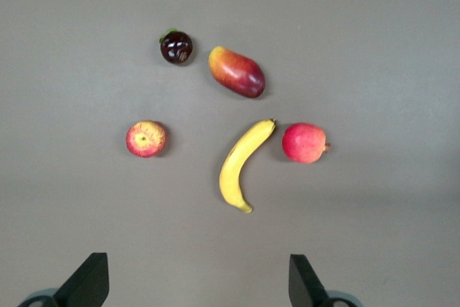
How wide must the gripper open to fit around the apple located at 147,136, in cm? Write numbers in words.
seven centimetres
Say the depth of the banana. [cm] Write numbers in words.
fifty-eight centimetres
